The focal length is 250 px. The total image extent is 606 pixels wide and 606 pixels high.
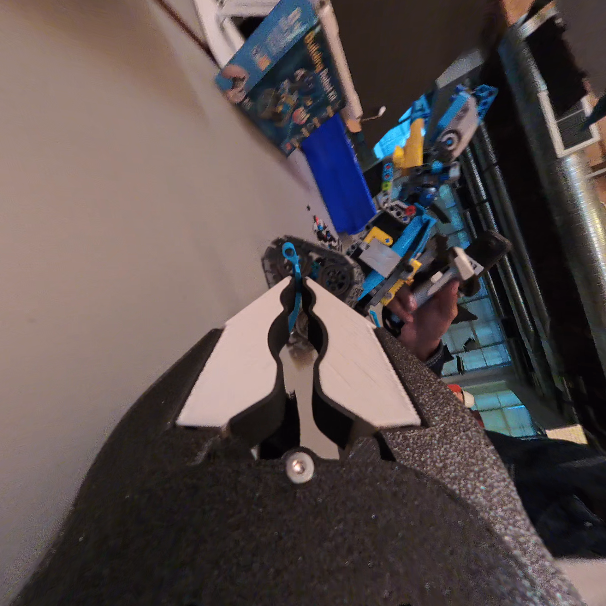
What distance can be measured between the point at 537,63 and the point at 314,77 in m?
0.801

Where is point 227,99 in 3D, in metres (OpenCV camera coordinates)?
(-0.092, -0.250, 0.312)

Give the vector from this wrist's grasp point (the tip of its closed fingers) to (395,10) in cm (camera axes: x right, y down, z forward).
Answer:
(12.7, -38.5, 19.5)

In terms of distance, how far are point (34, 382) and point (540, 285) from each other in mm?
5938

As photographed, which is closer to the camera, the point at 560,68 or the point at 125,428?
the point at 125,428

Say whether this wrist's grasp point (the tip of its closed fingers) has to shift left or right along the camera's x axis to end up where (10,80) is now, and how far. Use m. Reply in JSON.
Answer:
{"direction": "left", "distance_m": 0.125}

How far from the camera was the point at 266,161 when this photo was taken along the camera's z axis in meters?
0.363

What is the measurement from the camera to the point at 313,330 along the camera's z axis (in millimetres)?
107

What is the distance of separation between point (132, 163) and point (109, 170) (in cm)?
2.0

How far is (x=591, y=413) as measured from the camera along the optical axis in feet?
13.098

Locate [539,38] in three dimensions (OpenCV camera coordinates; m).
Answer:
(0.623, -0.698, 0.670)

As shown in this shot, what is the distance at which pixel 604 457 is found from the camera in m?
0.352

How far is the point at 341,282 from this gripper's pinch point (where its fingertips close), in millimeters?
89

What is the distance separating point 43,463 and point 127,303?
0.212 feet

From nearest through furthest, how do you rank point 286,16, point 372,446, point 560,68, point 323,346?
point 372,446, point 323,346, point 286,16, point 560,68

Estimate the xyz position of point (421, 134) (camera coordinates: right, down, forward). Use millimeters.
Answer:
(107, -152, 230)

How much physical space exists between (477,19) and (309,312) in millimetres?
697

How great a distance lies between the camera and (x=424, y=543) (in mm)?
42

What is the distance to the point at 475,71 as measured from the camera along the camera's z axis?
164.40 inches

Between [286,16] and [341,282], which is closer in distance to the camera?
[341,282]

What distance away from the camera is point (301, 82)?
1.122 feet

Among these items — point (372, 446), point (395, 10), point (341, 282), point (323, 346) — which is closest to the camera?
point (372, 446)

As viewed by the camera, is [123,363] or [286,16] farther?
[286,16]

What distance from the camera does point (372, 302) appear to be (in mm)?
278

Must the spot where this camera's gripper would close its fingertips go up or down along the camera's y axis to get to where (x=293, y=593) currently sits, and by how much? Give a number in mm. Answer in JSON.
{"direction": "down", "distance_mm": 57}

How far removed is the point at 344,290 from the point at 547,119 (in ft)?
12.843

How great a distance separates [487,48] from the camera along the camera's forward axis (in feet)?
12.687
